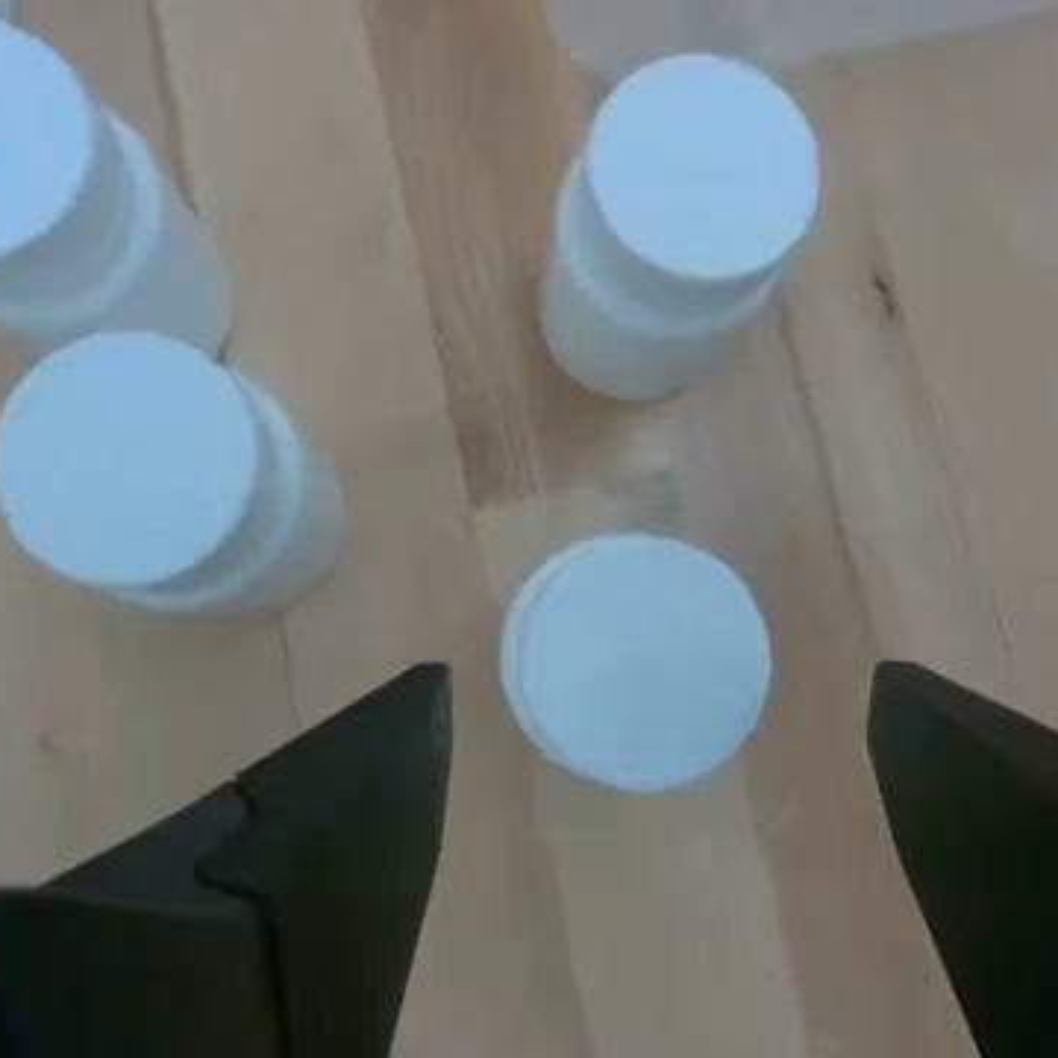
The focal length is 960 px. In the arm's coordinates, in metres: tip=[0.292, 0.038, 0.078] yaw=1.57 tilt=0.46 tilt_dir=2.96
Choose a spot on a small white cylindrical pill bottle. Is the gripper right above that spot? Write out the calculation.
Small white cylindrical pill bottle: pixel (633, 659)
Spot straight below the gripper: (631, 689)
Error right in the picture ≈ 0.001 m
Error up in the picture ≈ 0.004 m
Picture right, in the arm's axes = (cos(yaw), sin(yaw)) = (cos(1.57), sin(1.57)) = (0.001, 1.000)
Picture up, in the arm's axes = (-sin(yaw), cos(yaw)) = (-1.000, 0.001)
Move = error right * picture right + error up * picture up = 0.001 * (0.001, 1.000) + 0.004 * (-1.000, 0.001) = (-0.004, 0.001) m
New position = tip + move = (0.292, 0.038) + (-0.004, 0.001) = (0.288, 0.039) m
Length of the move = sqrt((-0.004)^2 + 0.001^2) = 0.004 m
Lined up (within 0.02 m)? 0.004 < 0.02, so yes
